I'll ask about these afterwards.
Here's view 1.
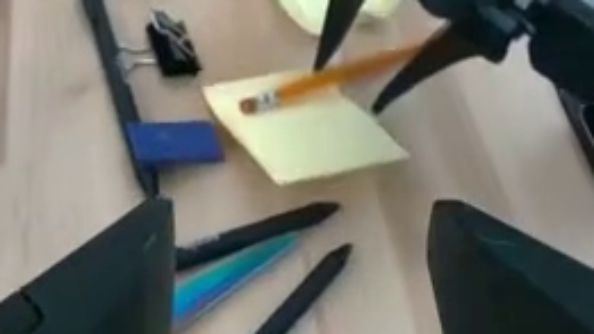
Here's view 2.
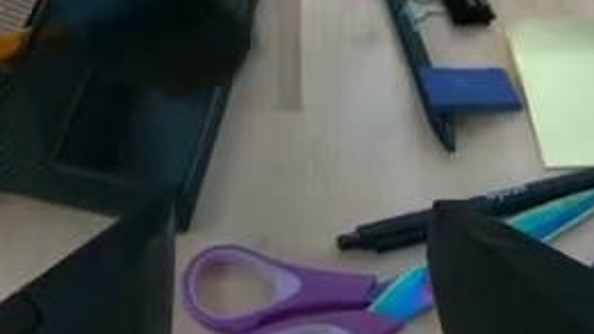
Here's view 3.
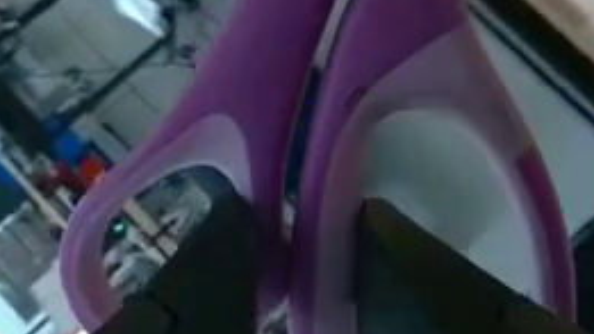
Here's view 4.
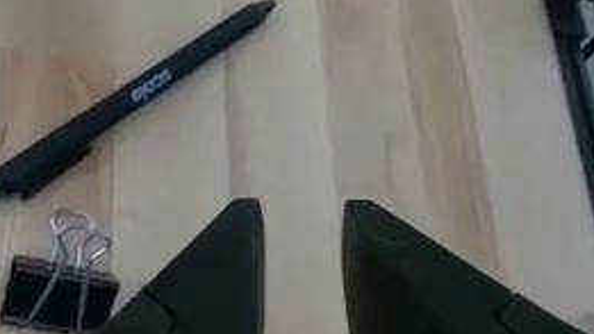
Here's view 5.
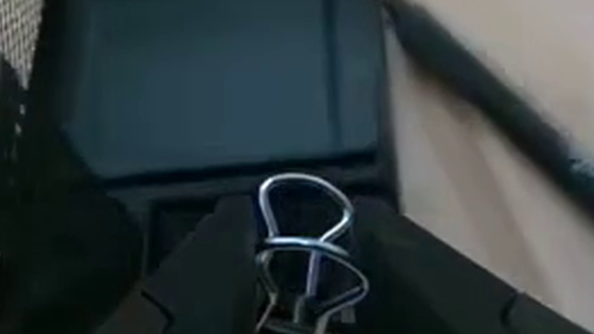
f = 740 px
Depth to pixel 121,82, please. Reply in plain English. The camera is separated from pixel 121,82 by 8.4 in.
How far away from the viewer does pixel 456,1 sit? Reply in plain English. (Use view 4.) Pixel 456,1 sits 14.4 in from the camera.
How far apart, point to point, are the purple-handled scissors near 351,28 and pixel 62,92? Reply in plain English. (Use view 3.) The distance separating the purple-handled scissors near 351,28 and pixel 62,92 is roughly 140.9 in.
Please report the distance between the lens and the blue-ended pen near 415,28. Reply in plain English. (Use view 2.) The camera's distance to the blue-ended pen near 415,28 comes out to 14.0 in.
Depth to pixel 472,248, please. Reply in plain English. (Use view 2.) Pixel 472,248 sits 3.7 in from the camera.
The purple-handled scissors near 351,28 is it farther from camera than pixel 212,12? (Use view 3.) no
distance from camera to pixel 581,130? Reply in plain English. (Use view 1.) In camera coordinates, pixel 581,130 has a depth of 17.2 in.
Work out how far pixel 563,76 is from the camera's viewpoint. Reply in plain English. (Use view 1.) Seen from the camera, pixel 563,76 lies at a depth of 13.1 in.
